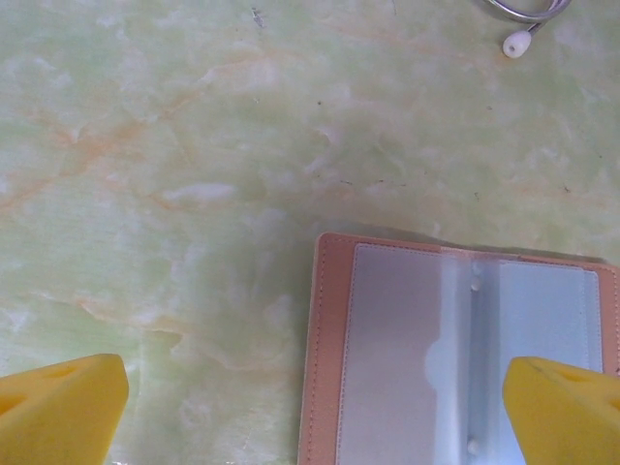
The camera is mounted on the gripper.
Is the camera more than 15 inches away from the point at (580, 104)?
No.
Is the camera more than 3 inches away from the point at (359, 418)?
Yes.
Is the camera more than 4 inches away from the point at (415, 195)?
Yes.
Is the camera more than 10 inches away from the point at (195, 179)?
No.
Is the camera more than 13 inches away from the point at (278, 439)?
No.
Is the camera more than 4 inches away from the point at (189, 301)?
Yes.
